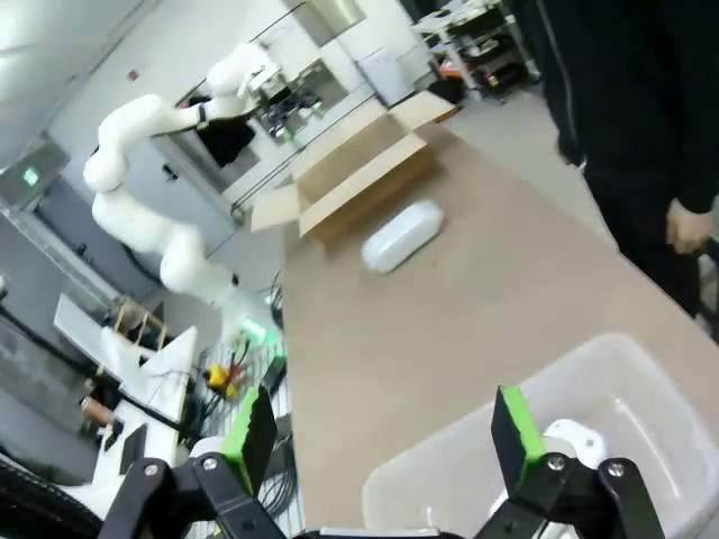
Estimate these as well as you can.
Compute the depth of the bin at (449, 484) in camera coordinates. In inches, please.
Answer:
17.6
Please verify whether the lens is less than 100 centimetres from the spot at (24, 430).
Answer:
no
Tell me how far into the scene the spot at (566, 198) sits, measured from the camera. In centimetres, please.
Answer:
184.3
